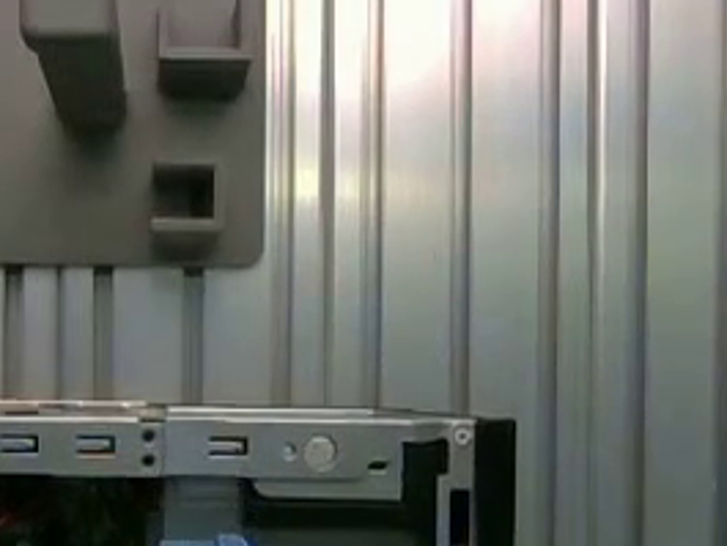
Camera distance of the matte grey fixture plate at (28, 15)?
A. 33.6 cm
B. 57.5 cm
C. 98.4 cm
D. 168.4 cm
A. 33.6 cm
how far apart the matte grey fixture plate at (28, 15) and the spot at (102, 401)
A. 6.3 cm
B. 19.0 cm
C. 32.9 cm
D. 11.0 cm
B. 19.0 cm
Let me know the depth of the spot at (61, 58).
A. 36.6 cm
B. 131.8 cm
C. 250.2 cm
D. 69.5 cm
A. 36.6 cm
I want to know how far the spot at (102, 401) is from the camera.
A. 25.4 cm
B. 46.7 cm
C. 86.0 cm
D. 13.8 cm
B. 46.7 cm
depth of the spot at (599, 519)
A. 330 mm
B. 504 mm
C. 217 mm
B. 504 mm
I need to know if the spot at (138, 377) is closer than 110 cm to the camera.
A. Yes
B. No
A. Yes
